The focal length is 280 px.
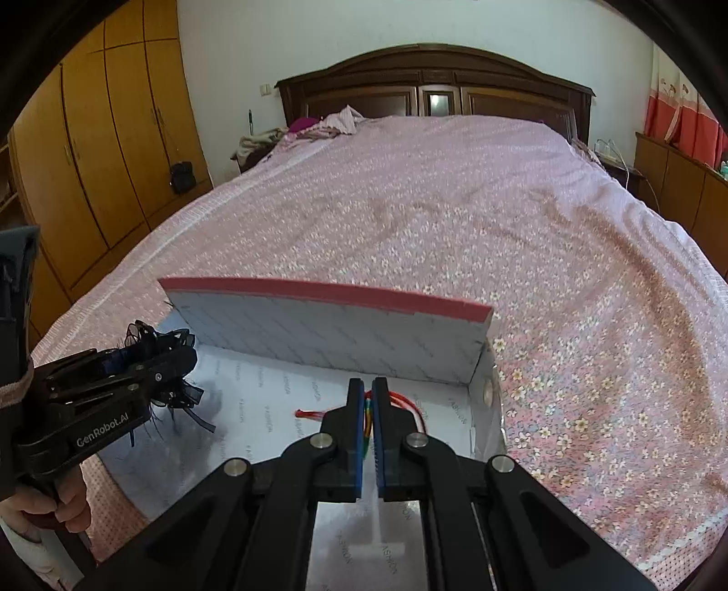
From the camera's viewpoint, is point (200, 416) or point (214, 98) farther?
point (214, 98)

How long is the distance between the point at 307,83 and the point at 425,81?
760 millimetres

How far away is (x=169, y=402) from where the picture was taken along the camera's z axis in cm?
15.0

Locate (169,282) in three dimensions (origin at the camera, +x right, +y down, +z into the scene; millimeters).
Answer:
(-174, -29, 205)

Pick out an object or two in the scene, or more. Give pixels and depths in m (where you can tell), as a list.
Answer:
- red string bracelet (403, 403)
- pink floral cover (501, 218): 0.379 m

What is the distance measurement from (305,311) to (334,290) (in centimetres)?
3.2

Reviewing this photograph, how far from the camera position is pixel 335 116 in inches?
44.51

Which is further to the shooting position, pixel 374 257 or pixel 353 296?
pixel 374 257

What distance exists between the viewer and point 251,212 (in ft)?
1.77

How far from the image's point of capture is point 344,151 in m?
0.93

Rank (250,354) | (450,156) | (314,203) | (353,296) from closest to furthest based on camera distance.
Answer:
(353,296), (250,354), (314,203), (450,156)

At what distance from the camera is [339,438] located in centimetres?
8.0

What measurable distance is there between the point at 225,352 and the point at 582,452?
0.31m

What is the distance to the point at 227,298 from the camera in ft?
0.64

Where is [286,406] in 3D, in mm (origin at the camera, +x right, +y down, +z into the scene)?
(-59, 69, 199)

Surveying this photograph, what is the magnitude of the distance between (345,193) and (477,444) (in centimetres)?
50.5

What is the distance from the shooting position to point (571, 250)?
30.4 centimetres

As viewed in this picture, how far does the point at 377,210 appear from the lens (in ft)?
1.39
